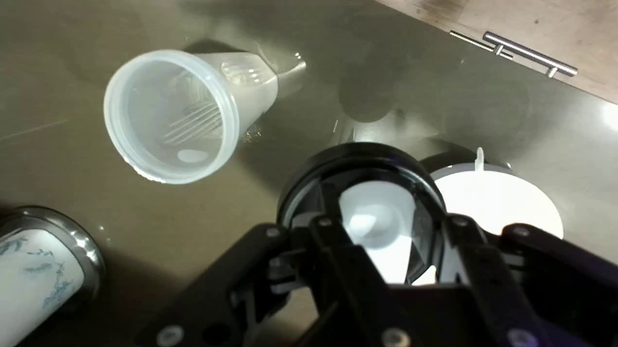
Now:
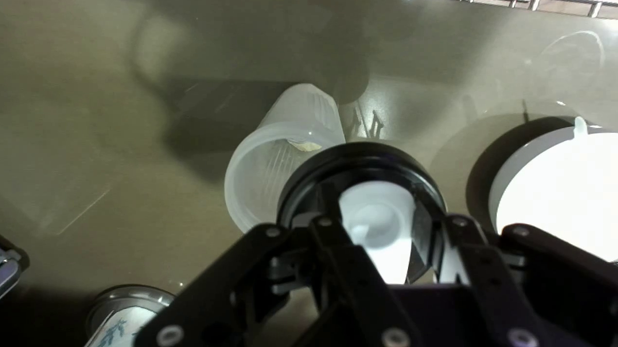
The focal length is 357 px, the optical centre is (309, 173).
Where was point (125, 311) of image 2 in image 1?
[32, 231]
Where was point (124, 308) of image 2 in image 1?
[33, 228]
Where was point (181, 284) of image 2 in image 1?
[96, 222]
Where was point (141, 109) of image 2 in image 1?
[98, 36]
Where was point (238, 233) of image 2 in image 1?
[161, 185]
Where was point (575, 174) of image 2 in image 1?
[472, 206]
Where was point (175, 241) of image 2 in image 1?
[100, 176]
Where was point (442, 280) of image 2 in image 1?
moved
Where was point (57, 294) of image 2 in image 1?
out of view
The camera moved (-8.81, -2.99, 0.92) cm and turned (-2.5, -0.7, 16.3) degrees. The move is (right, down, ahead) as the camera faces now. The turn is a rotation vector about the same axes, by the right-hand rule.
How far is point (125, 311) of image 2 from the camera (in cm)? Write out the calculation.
In image 1: (32, 231)
Lens distortion: small
Without the rotation = (32, 231) rotated by (2.5, 0.7, -16.3) degrees = (66, 288)
Shift in x = 66 - 125 = -59 px
Pixels from centre = 66 - 309 = -243 px
Depth = (focal length * move right - pixels from centre * move ahead) / shift = (357 * (-8.81) - (-243) * 0.92) / (-59) = (-3145.17 - (-223.56)) / (-59) = -2921.61 / (-59) = 49.5 cm
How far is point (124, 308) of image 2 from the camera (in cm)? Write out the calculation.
In image 1: (33, 228)
Lens distortion: small
Without the rotation = (33, 228) rotated by (2.5, 0.7, -16.3) degrees = (66, 285)
Shift in x = 66 - 124 = -58 px
Pixels from centre = 66 - 309 = -243 px
Depth = (focal length * move right - pixels from centre * move ahead) / shift = (357 * (-8.81) - (-243) * 0.92) / (-58) = (-3145.17 - (-223.56)) / (-58) = -2921.61 / (-58) = 50.4 cm
